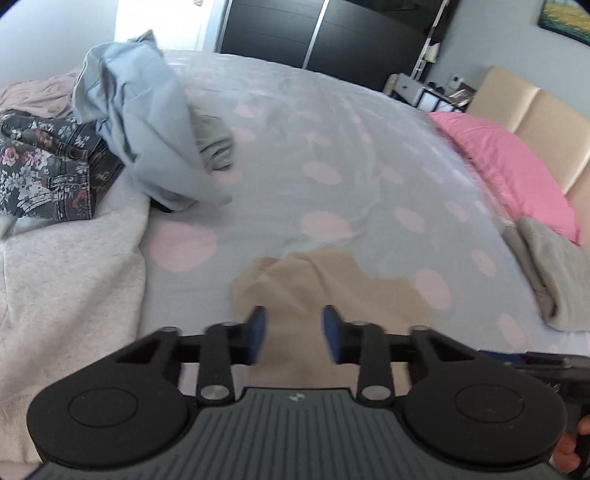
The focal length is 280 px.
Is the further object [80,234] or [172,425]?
[80,234]

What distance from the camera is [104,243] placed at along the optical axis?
0.211 m

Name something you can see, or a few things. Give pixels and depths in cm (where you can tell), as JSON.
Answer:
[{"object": "folded grey garment", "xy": [553, 273]}, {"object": "pink pillow", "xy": [513, 165], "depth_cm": 70.0}]

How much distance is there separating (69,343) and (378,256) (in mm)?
369

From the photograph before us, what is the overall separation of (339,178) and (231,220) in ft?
0.788

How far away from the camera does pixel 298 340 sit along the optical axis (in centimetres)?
17.7

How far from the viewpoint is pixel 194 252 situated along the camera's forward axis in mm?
276

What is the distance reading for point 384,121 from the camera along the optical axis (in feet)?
2.833

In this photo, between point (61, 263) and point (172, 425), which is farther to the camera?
point (61, 263)

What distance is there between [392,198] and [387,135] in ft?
1.219

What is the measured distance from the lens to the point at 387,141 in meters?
0.715

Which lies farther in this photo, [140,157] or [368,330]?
[140,157]

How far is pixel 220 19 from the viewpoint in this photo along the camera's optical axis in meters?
1.566

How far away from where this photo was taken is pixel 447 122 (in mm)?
966

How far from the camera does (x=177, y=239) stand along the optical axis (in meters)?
0.281

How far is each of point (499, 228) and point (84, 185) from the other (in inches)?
33.53

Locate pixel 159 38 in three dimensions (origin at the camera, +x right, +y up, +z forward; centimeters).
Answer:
(-114.9, 174.6, 160.2)

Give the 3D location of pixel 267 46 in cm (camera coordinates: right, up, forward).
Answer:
(-23.5, 162.9, 180.0)
